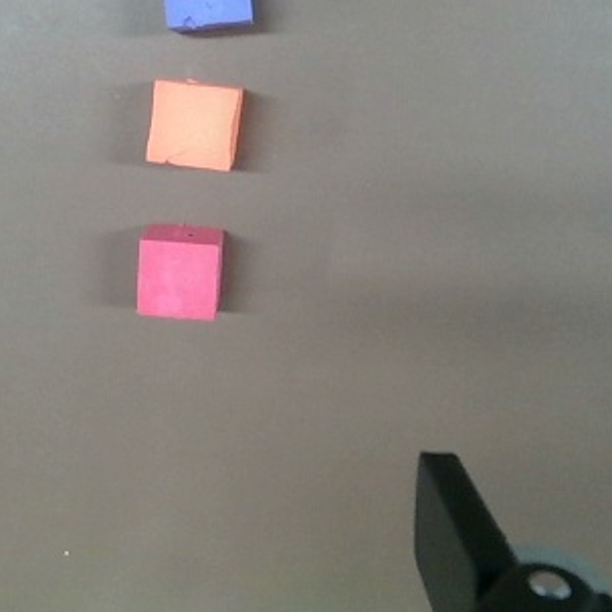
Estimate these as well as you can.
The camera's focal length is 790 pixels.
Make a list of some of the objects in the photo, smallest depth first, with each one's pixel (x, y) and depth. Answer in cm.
1. orange cube: [194, 124]; 56.9 cm
2. pink cube: [180, 265]; 58.9 cm

